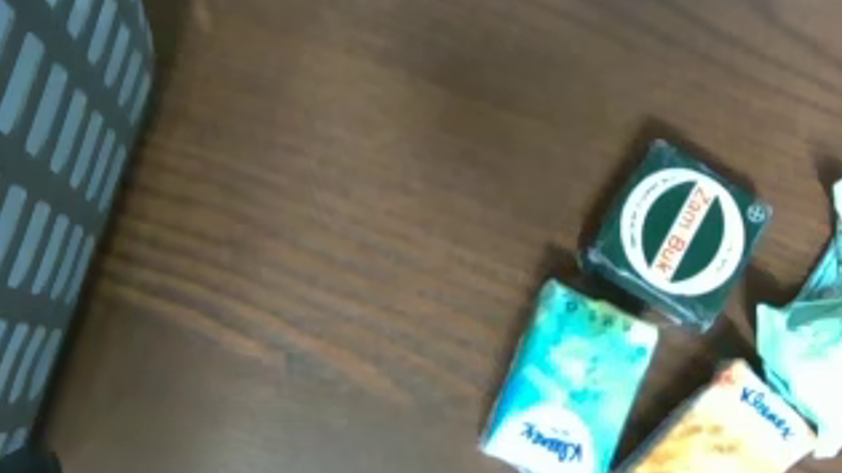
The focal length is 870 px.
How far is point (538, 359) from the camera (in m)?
0.357
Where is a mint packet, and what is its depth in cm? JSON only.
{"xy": [586, 348], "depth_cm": 35.8}
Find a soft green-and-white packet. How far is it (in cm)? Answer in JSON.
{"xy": [829, 340], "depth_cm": 36.3}
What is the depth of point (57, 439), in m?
0.358
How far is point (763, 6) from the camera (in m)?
0.437
